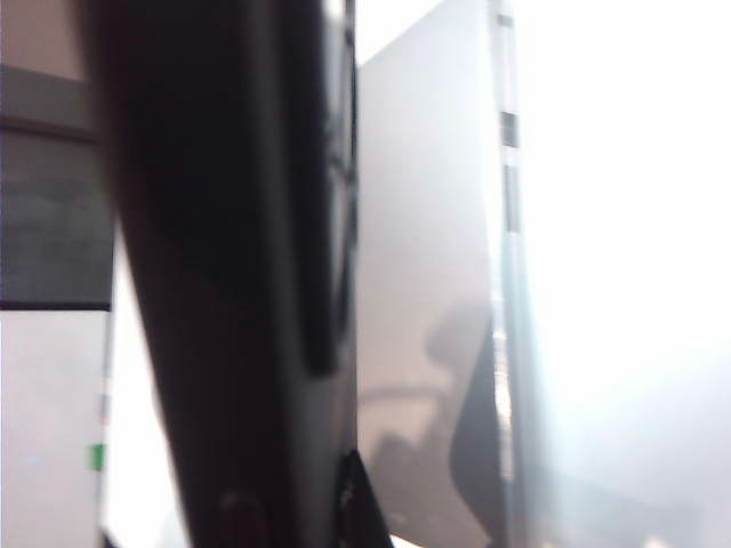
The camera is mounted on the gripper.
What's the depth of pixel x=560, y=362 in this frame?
Approximately 7.3 inches.
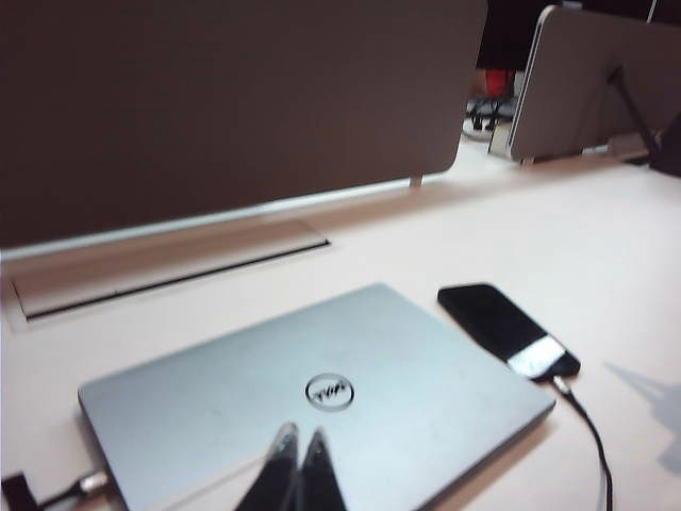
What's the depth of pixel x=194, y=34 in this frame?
Approximately 22.2 inches.
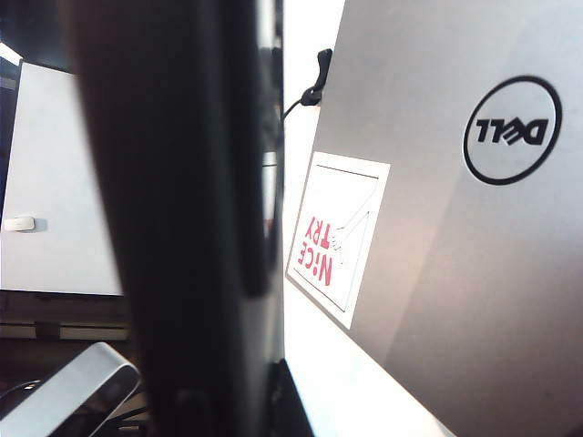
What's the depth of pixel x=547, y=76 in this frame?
Approximately 5.6 inches.
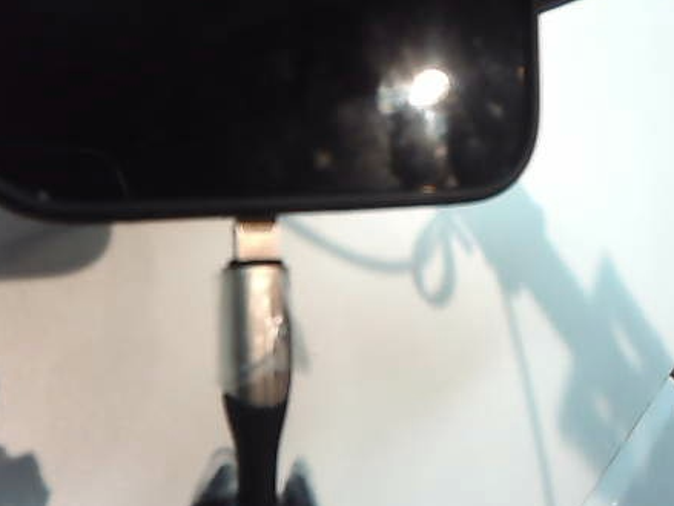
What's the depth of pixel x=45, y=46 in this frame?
Approximately 3.0 inches.
